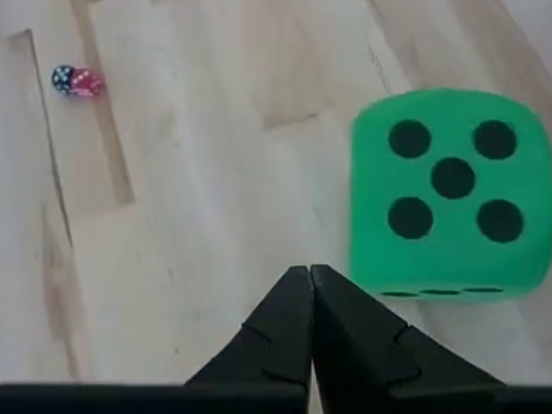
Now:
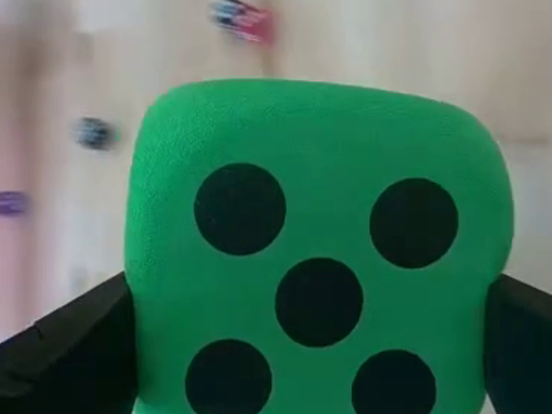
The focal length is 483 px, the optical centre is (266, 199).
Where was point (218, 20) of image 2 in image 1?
[58, 83]
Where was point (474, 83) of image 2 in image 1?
[257, 91]
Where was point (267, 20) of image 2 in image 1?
[98, 77]
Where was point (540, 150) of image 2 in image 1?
[311, 123]
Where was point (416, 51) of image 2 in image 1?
[212, 78]
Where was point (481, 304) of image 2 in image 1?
on the gripper
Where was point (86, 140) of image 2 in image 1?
out of view
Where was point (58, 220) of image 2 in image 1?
out of view
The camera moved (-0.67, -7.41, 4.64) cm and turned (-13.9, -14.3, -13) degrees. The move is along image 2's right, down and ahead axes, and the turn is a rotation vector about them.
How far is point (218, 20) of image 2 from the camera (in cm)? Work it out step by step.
Match in image 1: (58, 83)
Lens distortion: small
With the camera's turn undone = (58, 83) rotated by (13.9, 14.3, 13) degrees = (221, -71)
Disparity in y = -71 − 20 = -91 px
Pixels from centre = -71 − 199 = -270 px
Depth = (focal length × move down − pixels from centre × move ahead) / disparity = (483 × (-7.41) − (-270) × 4.64) / (-91) = (-3579.03 − (-1252.8)) / (-91) = -2326.23 / (-91) = 25.6 cm
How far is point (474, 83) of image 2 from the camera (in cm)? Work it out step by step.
Match in image 1: (257, 91)
Lens distortion: small
With the camera's turn undone = (257, 91) rotated by (13.9, 14.3, 13) degrees = (427, -32)
Disparity in y = -32 − 83 = -115 px
Pixels from centre = -32 − 199 = -231 px
Depth = (focal length × move down − pixels from centre × move ahead) / disparity = (483 × (-7.41) − (-231) × 4.64) / (-115) = (-3579.03 − (-1071.84)) / (-115) = -2507.19 / (-115) = 21.8 cm
